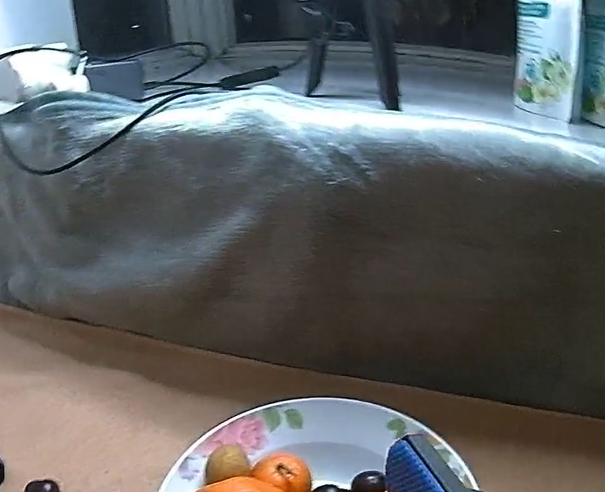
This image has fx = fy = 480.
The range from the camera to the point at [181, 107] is 31.7 cm.
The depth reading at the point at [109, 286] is 33.6 cm.
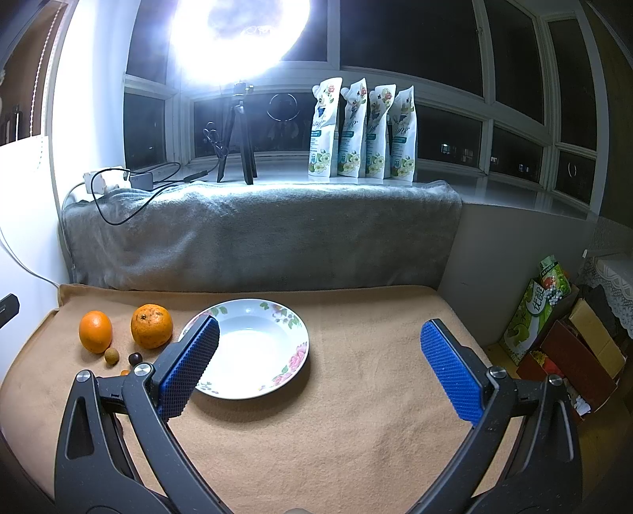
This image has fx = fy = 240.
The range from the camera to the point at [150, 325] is 27.3 cm.
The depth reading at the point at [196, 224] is 33.9 cm.
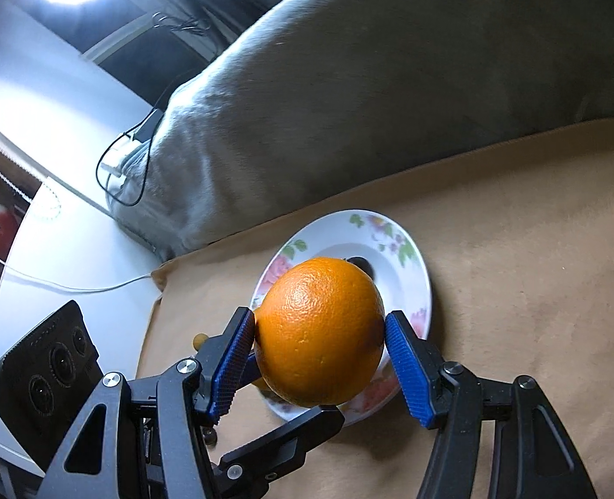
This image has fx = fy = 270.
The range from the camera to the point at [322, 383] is 10.0 cm.
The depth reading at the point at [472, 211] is 17.4 cm.
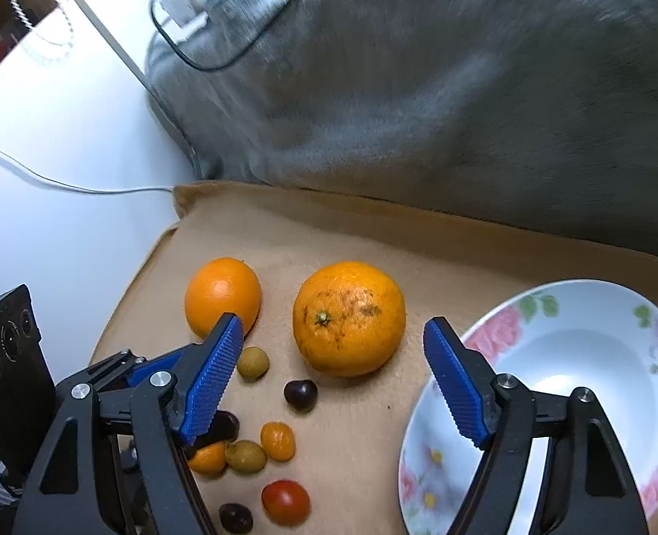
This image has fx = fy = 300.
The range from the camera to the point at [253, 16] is 13.1 cm.
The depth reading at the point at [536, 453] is 11.1 cm.
